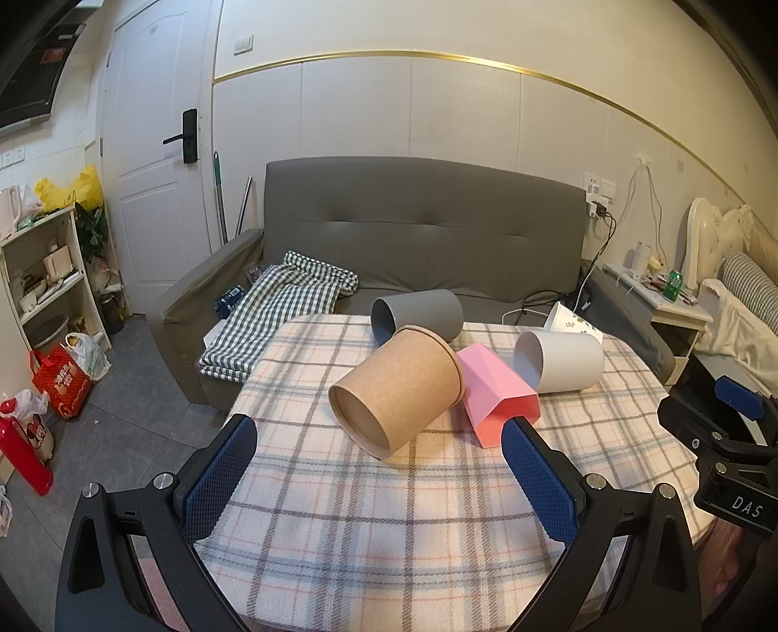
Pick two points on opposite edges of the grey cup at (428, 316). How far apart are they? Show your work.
Real size ≈ 11.7 cm
Opposite edges: (370, 320), (463, 314)
Size in the image = sqrt((463 - 370)^2 + (320 - 314)^2) = 93 px
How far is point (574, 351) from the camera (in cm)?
27.5
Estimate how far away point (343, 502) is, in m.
0.20
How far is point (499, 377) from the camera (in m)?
0.24
